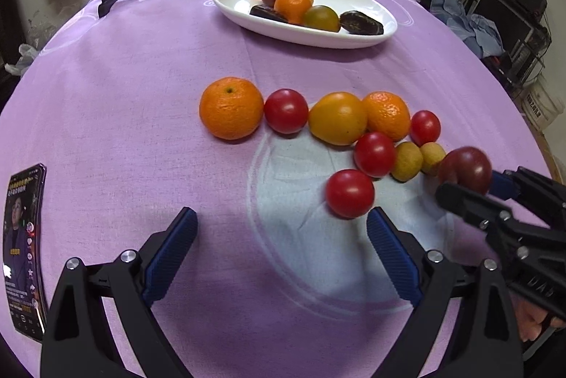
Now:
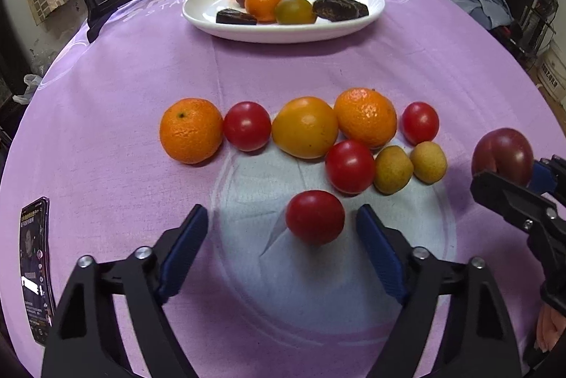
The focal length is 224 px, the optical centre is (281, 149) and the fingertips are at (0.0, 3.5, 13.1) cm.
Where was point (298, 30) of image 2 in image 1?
[330, 35]
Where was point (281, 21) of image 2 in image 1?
[309, 26]
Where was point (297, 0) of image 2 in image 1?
[326, 9]
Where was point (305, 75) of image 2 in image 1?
[329, 76]
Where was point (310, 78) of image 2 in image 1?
[334, 79]
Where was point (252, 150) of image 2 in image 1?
[289, 133]
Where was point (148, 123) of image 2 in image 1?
[175, 98]
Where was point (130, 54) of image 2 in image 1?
[150, 31]
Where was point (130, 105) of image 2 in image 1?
[153, 79]
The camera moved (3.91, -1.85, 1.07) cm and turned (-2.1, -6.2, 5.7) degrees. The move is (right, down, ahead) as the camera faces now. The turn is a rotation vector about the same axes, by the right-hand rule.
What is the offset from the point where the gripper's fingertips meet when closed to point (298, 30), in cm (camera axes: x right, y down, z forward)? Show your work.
In image 1: (330, 35)
Lens distortion: too large to triangulate
Depth by eye ≈ 16.3 cm
Right of the camera ≈ 1.4 cm
Down from the camera ≈ -9.7 cm
Offset = (right, down, depth) - fingertips = (1.4, -9.7, 16.3) - (0.0, 3.5, 13.1) = (1.4, -13.2, 3.2) cm
Between the fingers? no
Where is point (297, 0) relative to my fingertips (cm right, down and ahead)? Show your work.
In image 1: (326, 9)
Lens distortion: too large to triangulate
Depth by eye ≈ 18.1 cm
Right of the camera ≈ 1.5 cm
Down from the camera ≈ -14.4 cm
Offset = (right, down, depth) - fingertips = (1.5, -14.4, 18.1) - (0.0, 3.5, 13.1) = (1.5, -17.9, 5.0) cm
Between the fingers? no
